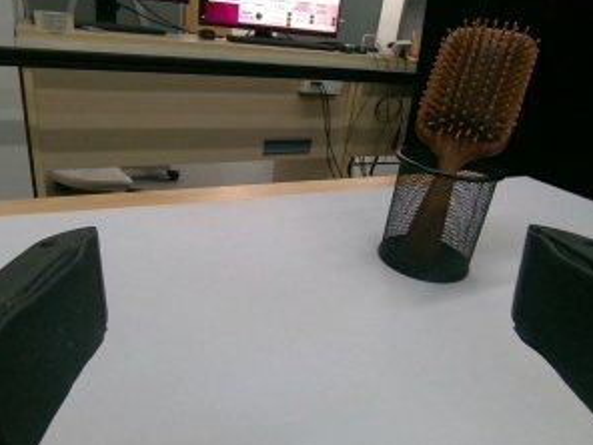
Q1. From the camera's point of view, is the spot at (331, 155) more than 3 m away? Reply YES or NO.
A1. NO

Q2. Depth reading at the spot at (99, 373) (m)? Reply in plain English.
A2. Roughly 0.24 m.

Q3. At what distance from the camera does the spot at (301, 121) appear (m)? Reply in plain English.
A3. Somewhere near 1.67 m.

Q4. Estimate depth: the spot at (175, 49). In m, please. Reply in plain English.
A4. Its depth is about 1.33 m.

Q5. Give me the range from the camera to the spot at (323, 151). In m, please. Reply in plain English.
A5. About 1.77 m from the camera.

Q6. If I'm looking through this camera, how far away is the spot at (235, 371) (m)? Reply in plain English.
A6. The depth is 0.26 m.

Q7. What's the camera's distance to the spot at (7, 103) (m)? Reply in plain English.
A7. Its depth is about 1.16 m.

Q8. how far is the spot at (301, 121) from the spot at (331, 155) in real life
In m, please. Reply in plain English.
A8. Looks like 0.21 m.

